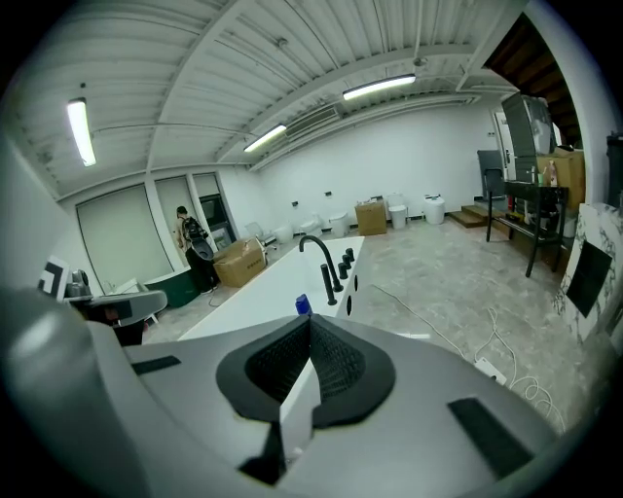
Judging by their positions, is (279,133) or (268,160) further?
(268,160)

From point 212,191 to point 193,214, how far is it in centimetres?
85.1

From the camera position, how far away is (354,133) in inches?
113.88

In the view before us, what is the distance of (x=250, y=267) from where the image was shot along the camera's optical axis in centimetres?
244.4

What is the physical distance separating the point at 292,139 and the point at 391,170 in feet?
8.00

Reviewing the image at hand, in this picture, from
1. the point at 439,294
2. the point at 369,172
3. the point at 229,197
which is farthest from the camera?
the point at 229,197

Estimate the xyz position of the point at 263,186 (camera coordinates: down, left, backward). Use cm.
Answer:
(-201.3, 170.9, -459.5)

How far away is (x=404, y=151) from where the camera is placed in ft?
8.49

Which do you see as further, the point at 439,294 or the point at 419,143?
the point at 419,143

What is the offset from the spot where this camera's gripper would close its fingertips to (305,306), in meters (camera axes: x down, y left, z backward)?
(0.119, 0.019, -0.292)

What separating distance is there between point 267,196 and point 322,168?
7.035 feet

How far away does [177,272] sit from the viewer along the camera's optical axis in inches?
80.69

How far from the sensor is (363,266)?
1.13 metres

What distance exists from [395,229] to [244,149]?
3765mm

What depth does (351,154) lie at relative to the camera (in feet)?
10.23

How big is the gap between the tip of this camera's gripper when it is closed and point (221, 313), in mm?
939

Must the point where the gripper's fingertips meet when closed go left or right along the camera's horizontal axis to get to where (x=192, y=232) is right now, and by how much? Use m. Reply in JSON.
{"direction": "left", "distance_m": 2.000}

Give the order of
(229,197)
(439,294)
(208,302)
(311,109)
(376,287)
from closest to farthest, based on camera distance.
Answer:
(439,294) → (376,287) → (208,302) → (311,109) → (229,197)

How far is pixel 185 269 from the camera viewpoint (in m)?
2.15

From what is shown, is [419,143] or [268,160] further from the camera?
[268,160]

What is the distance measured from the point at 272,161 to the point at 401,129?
11.913 feet

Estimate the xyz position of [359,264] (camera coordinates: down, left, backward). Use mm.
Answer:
(126, -318, -1002)

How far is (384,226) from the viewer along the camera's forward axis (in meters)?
2.79

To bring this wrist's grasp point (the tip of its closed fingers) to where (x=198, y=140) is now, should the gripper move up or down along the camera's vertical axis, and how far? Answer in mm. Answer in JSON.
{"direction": "up", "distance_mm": 2101}

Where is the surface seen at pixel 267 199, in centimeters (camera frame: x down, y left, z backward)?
(-156.0, 158.3, -470.6)

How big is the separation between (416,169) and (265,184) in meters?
4.32

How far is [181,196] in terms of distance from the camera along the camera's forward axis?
265.0cm
